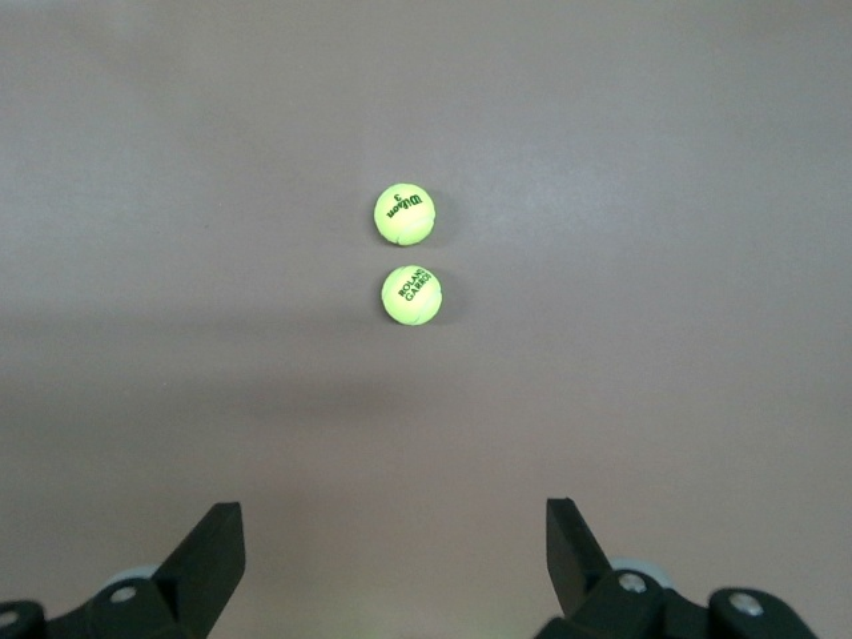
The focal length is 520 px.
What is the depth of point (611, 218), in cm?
61.3
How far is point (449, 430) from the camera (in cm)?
65.7
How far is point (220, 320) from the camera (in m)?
0.640
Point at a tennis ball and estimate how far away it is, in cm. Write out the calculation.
Location: (413, 289)
Edge pixels: (382, 294), (441, 294)
Apparent size = 441 − 382 = 59 px
True size ≈ 6.6 cm
Distance from the camera = focal length × true size / apparent size = 520 × 6.6 / 59 = 58.2 cm
